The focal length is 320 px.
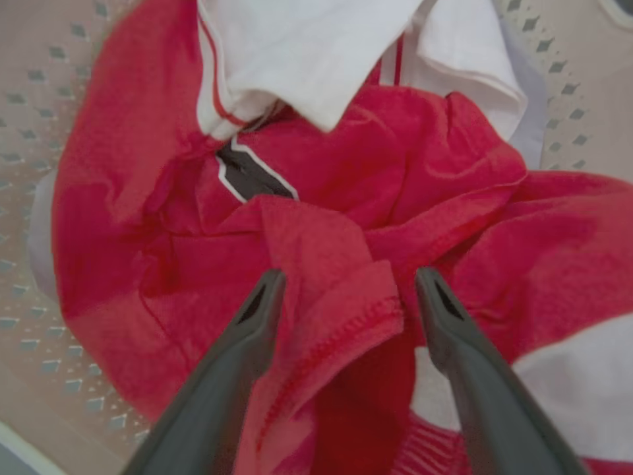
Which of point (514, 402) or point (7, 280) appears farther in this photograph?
point (7, 280)

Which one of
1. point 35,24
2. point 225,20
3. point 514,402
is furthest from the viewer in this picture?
point 225,20

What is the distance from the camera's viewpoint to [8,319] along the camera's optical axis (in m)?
0.165

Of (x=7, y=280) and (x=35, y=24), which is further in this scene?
(x=7, y=280)

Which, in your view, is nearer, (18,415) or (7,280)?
(18,415)

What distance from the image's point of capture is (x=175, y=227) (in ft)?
0.565

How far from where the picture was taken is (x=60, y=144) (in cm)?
17.3

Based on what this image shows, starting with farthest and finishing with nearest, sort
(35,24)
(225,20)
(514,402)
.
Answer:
(225,20), (35,24), (514,402)

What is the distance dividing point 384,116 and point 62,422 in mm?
204

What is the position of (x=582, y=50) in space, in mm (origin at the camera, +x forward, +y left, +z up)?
(130, -117, 83)

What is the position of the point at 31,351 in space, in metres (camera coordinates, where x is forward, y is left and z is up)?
(0.164, 0.142, -0.057)

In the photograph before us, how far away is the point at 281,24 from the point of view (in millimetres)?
143

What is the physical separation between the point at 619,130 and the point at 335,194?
0.130 m

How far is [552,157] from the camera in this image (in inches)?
6.29

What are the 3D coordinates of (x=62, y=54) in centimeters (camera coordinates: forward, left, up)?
(14.3, 10.7, 7.7)

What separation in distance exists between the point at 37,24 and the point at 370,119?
0.132 metres

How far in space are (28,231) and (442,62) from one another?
231 millimetres

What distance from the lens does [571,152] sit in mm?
151

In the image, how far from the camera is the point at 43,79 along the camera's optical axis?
5.68 inches

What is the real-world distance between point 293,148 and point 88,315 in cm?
13.0

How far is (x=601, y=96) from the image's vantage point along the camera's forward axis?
5.18 inches

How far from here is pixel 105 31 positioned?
149mm

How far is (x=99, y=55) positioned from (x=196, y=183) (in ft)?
0.225
